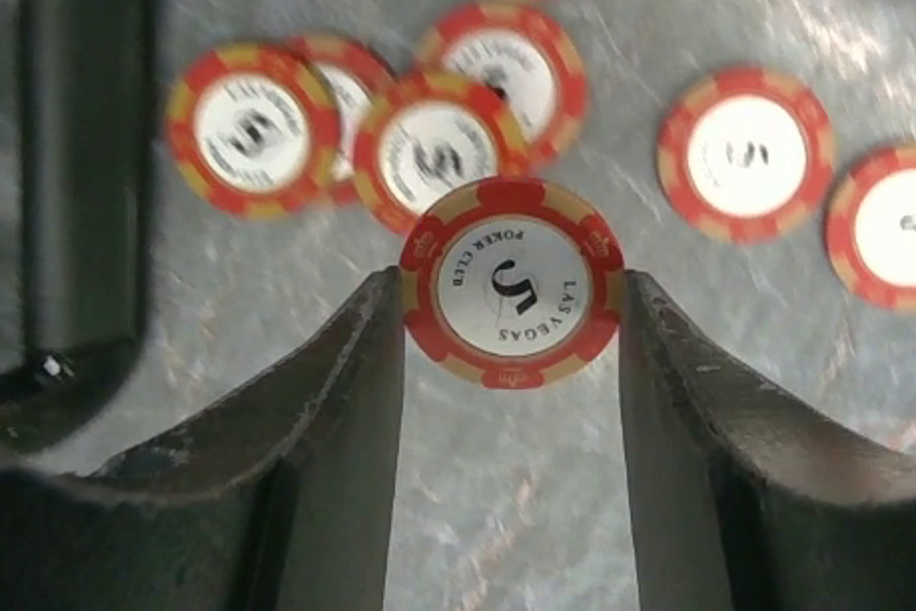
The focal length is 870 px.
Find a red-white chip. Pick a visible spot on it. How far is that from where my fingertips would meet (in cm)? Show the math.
Where the fingertips would meet: at (514, 293), depth ≈ 14.9 cm
Red-white chip: at (915, 220), depth ≈ 19.8 cm
Forward = object depth - fingertip depth = 19.8 - 14.9 = 4.9 cm
Right of the fingertips ≈ 9.1 cm
Down from the fingertips ≈ -1.0 cm
Straight-line distance = sqrt(forward^2 + right^2 + down^2) = sqrt(4.9^2 + 9.1^2 + (-1.0)^2) = 10.4 cm
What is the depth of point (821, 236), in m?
0.202
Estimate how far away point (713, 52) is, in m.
0.193
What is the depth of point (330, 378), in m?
0.096
